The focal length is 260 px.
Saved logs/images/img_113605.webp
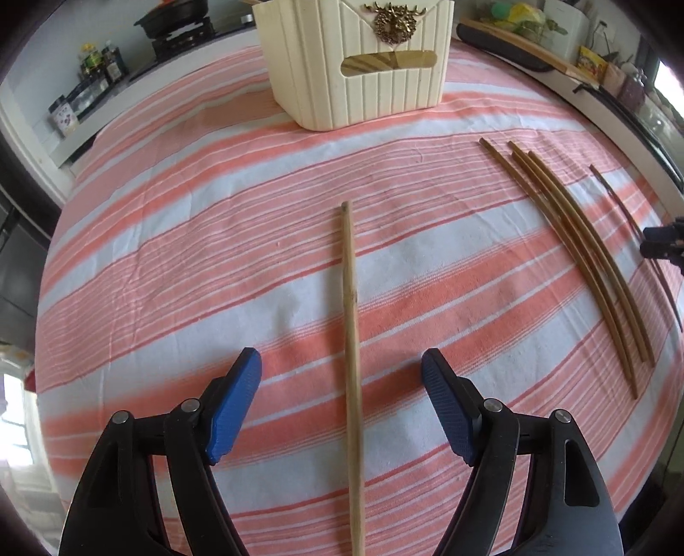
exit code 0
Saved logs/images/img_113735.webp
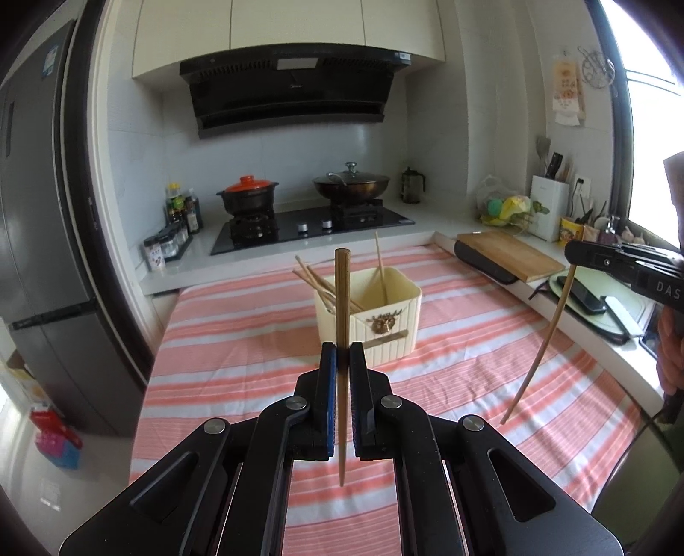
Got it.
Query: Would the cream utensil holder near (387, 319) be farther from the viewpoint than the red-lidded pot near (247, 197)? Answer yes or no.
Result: No.
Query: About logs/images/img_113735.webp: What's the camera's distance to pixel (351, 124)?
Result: Approximately 116.9 cm.
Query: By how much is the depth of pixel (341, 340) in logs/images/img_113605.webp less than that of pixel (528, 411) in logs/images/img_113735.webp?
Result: 18.0 cm.
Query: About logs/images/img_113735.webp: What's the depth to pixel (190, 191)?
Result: Approximately 103.6 cm.
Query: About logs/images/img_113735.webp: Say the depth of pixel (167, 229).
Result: Approximately 81.9 cm.
